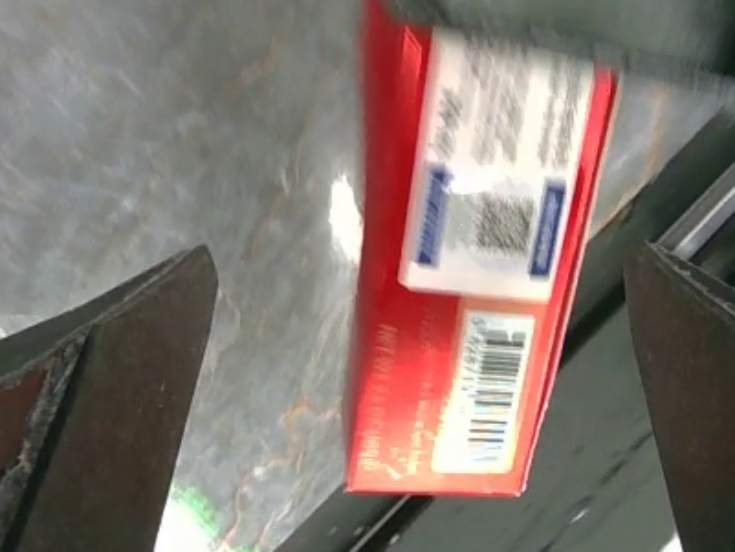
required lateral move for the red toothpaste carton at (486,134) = right
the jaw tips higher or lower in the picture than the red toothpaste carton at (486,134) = lower
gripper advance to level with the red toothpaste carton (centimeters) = 3.0
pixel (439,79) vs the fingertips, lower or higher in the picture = higher
